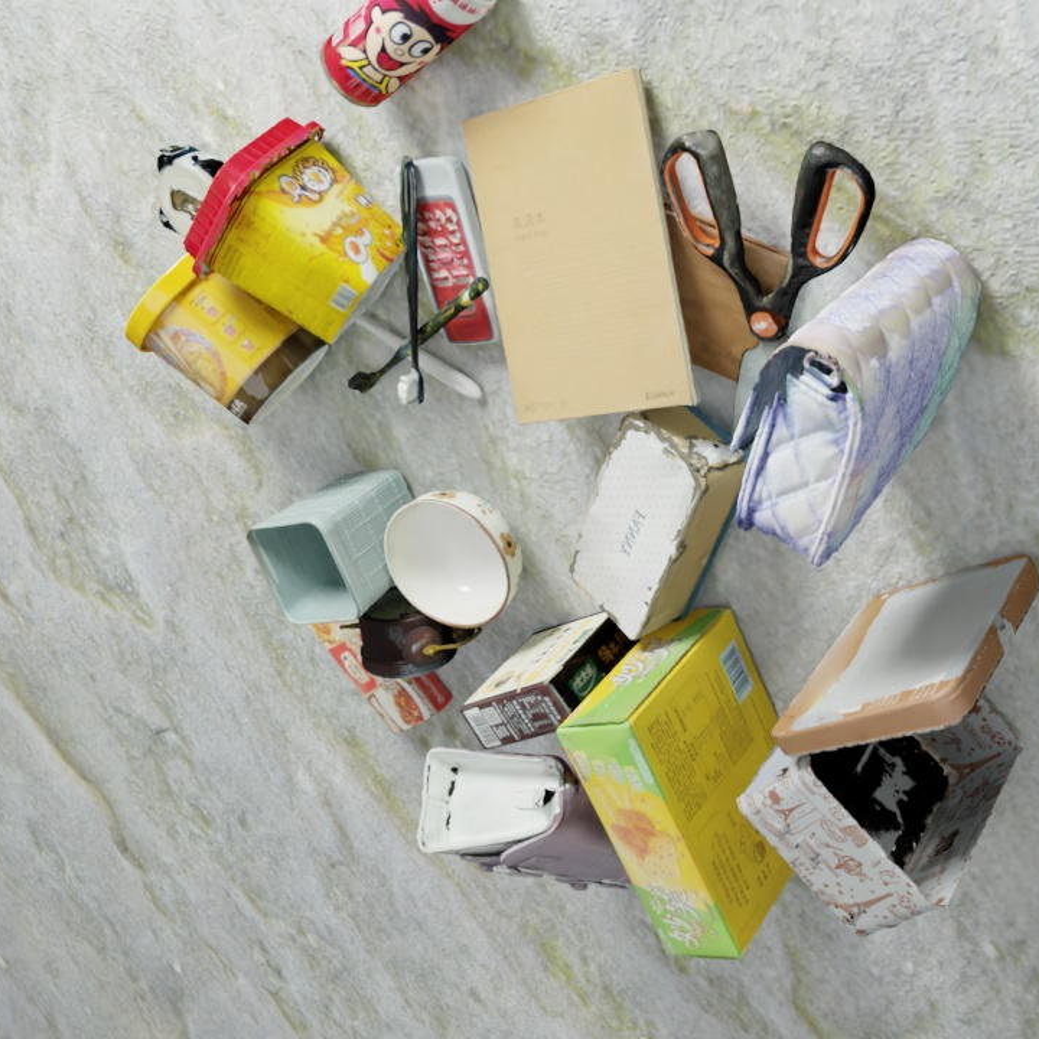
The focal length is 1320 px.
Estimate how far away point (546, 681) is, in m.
1.006
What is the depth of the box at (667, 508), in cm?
94.3
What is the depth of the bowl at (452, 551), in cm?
105.4
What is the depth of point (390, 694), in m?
1.193
